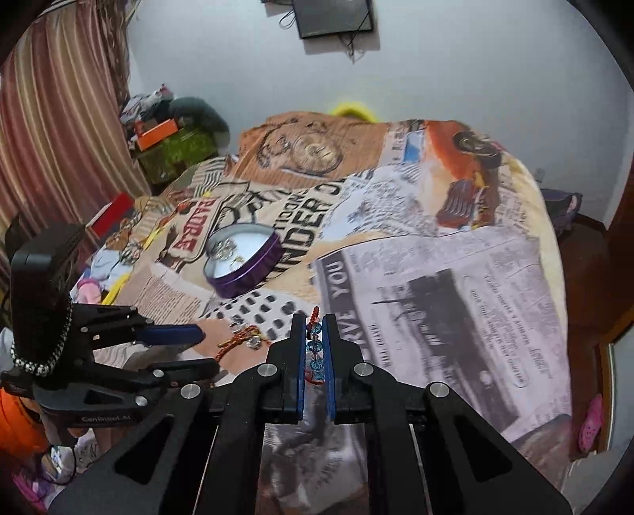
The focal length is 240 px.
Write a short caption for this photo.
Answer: Robot gripper holding jewellery over a bed
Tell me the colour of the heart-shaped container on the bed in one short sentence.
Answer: The heart-shaped container is purple.
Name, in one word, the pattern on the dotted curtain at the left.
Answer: Striped
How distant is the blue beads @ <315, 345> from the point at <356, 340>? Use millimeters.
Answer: 65
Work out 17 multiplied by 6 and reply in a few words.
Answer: It's 102
